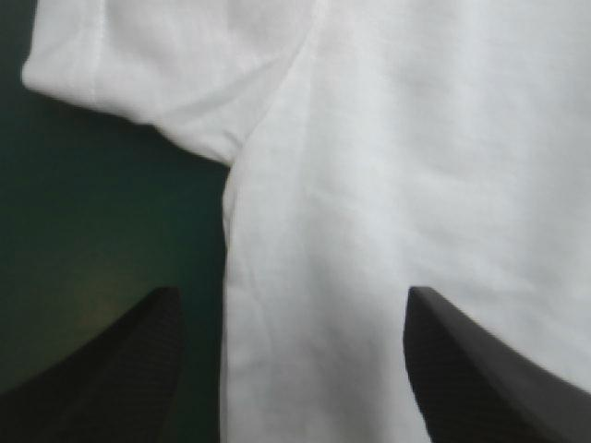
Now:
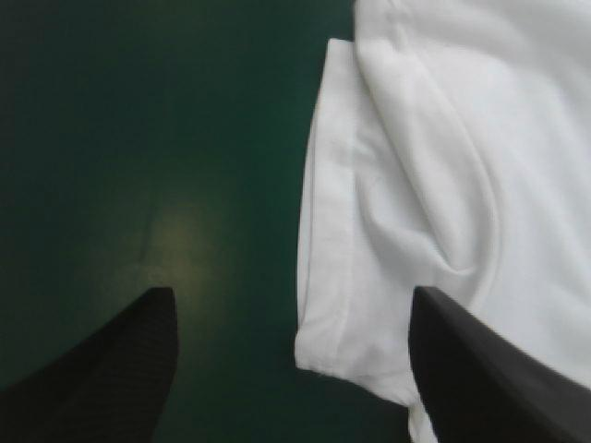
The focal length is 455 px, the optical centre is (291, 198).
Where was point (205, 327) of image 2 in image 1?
out of view
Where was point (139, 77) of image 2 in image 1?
out of view
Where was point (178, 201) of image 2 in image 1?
out of view
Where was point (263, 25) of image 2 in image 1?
out of view
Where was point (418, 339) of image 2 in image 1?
on the gripper
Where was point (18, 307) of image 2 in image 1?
out of view
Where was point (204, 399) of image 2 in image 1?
out of view
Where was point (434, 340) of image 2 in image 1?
on the gripper
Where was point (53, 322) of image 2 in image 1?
out of view
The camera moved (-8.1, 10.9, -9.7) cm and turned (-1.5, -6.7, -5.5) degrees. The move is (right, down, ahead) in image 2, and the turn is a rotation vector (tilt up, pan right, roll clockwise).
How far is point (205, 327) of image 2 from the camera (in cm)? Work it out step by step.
Match in image 1: out of view, so can't triangulate
Depth by eye ≈ 26.7 cm
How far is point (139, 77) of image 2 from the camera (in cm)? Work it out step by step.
Match in image 1: out of view, so can't triangulate
Depth by eye ≈ 27.8 cm
